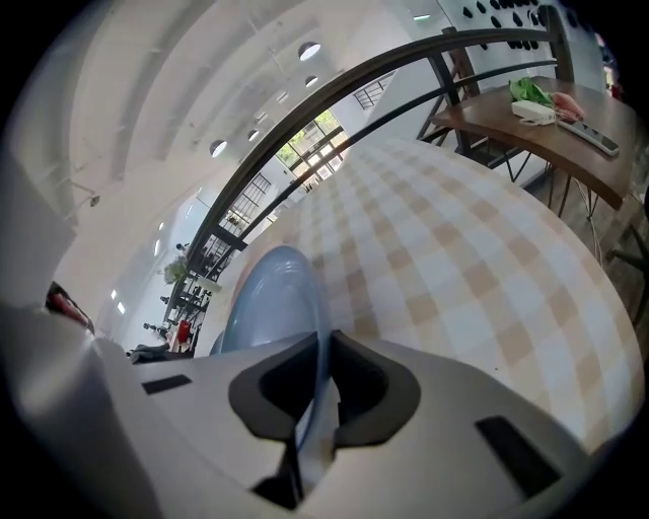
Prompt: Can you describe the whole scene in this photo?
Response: A gripper with black fingertips holds a bluish, rounded object over a table with a beige-and-white checked cover. Beyond a dark curved frame is a large, bright room with a white ceiling and tall windows. At the upper right, a brown table holds a few items, including something leafy and green.

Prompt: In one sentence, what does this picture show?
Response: It is a wide-angle view from a gripper holding a bluish, rounded object by a checked tabletop in a bright indoor space.

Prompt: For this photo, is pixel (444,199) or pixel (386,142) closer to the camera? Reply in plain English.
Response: Of the two, pixel (444,199) and pixel (386,142), the one nearest the camera is pixel (444,199).

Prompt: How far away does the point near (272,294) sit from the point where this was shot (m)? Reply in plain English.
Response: The camera sees the point near (272,294) at a depth of 0.15 meters.

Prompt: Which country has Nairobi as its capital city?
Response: Nairobi is the capital of Kenya.

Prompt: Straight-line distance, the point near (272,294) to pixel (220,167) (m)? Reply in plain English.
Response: The segment joining the point near (272,294) and pixel (220,167) has a length of 6.54 meters.

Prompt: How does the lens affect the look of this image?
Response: Strong fisheye distortion with dark corners.

